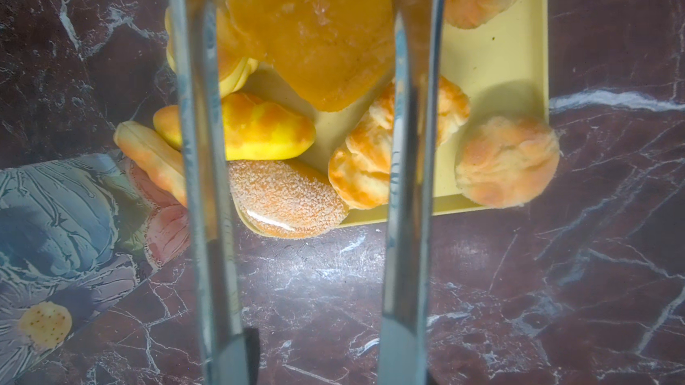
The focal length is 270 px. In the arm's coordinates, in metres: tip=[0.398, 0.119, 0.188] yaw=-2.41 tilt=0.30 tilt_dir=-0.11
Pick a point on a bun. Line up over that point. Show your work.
Bun: at (509, 149)
Spot straight below the gripper: (352, 211)
Offset right in the image ≈ 0.106 m
Offset up in the image ≈ 0.050 m
Image right, in the arm's axes = (cos(yaw), sin(yaw)) = (cos(-2.41), sin(-2.41)) = (-0.744, -0.668)
Image up, in the arm's axes = (-sin(yaw), cos(yaw)) = (0.668, -0.744)
Move = offset right × image right + offset up × image up = 0.106 × (-0.744, -0.668) + 0.050 × (0.668, -0.744) = (-0.045, -0.108) m
New position = tip + move = (0.398, 0.119) + (-0.045, -0.108) = (0.353, 0.011) m
Length of the move = √((-0.045)² + (-0.108)²) = 0.117 m
Already lined up (within 0.02 m)? 0.117 ≥ 0.02, so no
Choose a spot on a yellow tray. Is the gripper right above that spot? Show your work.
Yellow tray: at (495, 57)
Spot straight below the gripper: (352, 211)
Offset right in the image ≈ 0.101 m
Offset up in the image ≈ 0.110 m
Image right, in the arm's axes = (cos(yaw), sin(yaw)) = (cos(-2.41), sin(-2.41)) = (-0.744, -0.668)
Image up, in the arm's axes = (-sin(yaw), cos(yaw)) = (0.668, -0.744)
Move = offset right × image right + offset up × image up = 0.101 × (-0.744, -0.668) + 0.110 × (0.668, -0.744) = (-0.002, -0.149) m
New position = tip + move = (0.398, 0.119) + (-0.002, -0.149) = (0.396, -0.030) m
Length of the move = √((-0.002)² + (-0.149)²) = 0.149 m
Lined up (within 0.02 m)? 0.149 ≥ 0.02, so no
